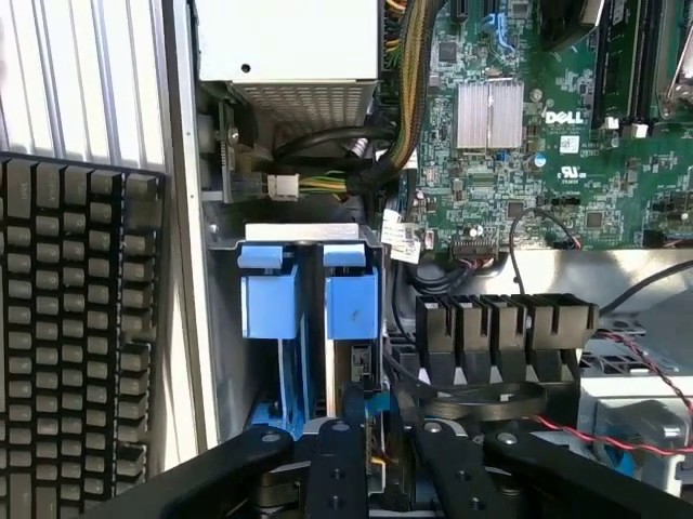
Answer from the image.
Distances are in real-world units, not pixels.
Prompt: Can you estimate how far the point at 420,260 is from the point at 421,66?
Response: approximately 14.7 cm

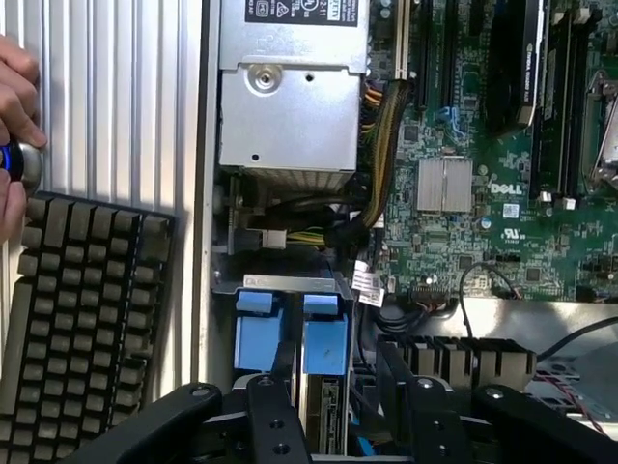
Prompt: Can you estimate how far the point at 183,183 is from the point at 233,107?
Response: approximately 19.1 cm

